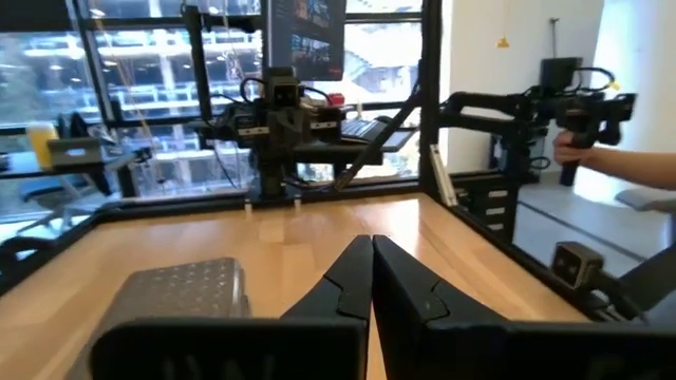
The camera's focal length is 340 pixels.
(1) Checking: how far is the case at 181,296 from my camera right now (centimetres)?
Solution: 33.5 cm
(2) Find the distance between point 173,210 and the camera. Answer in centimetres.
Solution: 74.5 cm
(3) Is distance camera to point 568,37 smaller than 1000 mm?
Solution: no
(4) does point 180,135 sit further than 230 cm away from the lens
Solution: yes
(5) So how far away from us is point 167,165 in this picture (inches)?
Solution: 124.5 in
